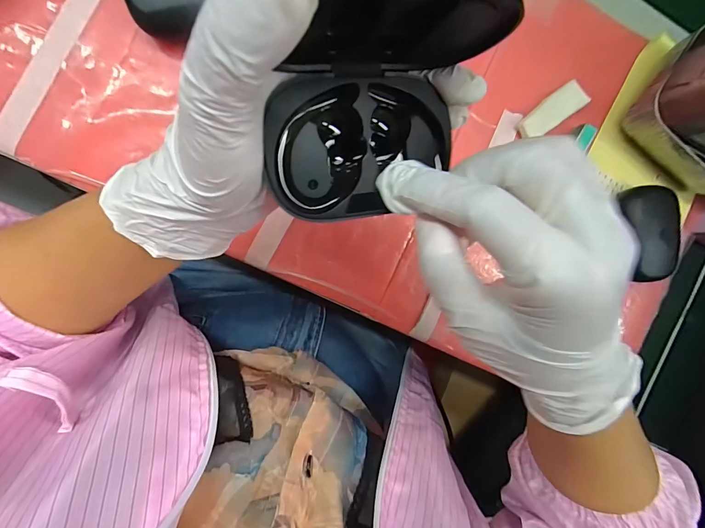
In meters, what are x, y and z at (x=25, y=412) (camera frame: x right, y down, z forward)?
(-0.156, 0.071, 0.165)

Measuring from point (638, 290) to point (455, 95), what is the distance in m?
0.318

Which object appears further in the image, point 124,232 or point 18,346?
point 18,346

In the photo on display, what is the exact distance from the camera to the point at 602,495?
0.691ft

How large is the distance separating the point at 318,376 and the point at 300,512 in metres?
0.124

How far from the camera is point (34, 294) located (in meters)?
0.181

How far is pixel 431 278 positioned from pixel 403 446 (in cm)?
15.5

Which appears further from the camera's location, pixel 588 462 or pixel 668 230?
pixel 668 230

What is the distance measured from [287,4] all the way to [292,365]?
256 millimetres

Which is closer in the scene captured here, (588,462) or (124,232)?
(124,232)

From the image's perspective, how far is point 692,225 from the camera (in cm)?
33.5

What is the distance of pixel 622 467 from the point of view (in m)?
0.208

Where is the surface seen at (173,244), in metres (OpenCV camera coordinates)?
(-0.088, -0.010, 0.170)

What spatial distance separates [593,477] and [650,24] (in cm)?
38.5

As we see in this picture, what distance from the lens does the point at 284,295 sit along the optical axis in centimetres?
38.4

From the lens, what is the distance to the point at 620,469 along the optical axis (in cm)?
20.8

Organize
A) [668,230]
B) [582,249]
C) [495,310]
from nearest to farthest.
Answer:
1. [582,249]
2. [495,310]
3. [668,230]

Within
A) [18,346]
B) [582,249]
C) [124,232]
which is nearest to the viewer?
[582,249]

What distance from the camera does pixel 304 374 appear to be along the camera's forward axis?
287 mm

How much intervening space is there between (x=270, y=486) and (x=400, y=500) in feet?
0.275

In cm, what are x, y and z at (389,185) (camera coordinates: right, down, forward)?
(1.6, -3.3, 14.6)

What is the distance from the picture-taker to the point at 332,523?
18.0 centimetres

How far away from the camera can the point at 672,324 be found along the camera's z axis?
0.362 m
